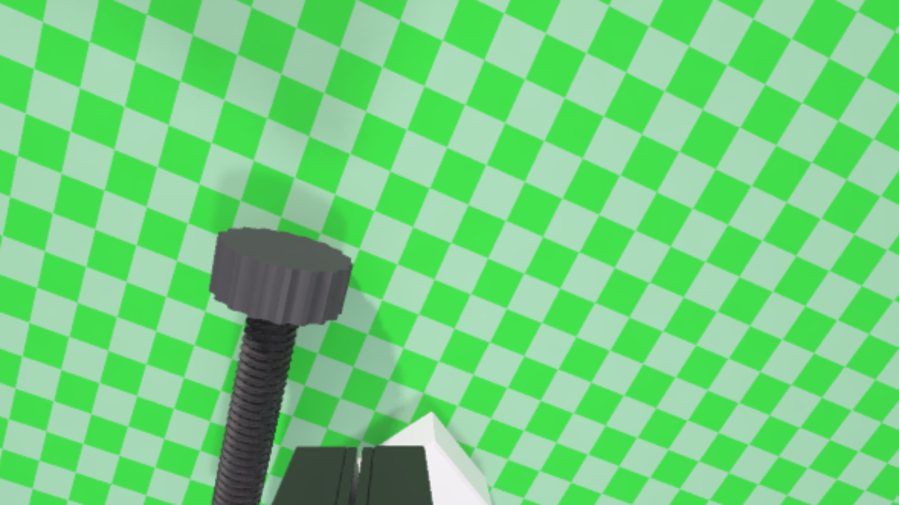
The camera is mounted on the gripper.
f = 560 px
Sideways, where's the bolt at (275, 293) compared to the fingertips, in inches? left 1.3 inches
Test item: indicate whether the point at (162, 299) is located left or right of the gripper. left
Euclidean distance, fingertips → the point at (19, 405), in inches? around 8.3 inches
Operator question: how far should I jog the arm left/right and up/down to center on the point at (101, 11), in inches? left 3.9 inches, then up 3.9 inches
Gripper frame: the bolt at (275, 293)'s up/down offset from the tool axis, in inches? up 0.5 inches
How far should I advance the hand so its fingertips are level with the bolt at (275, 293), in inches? around 3.2 inches
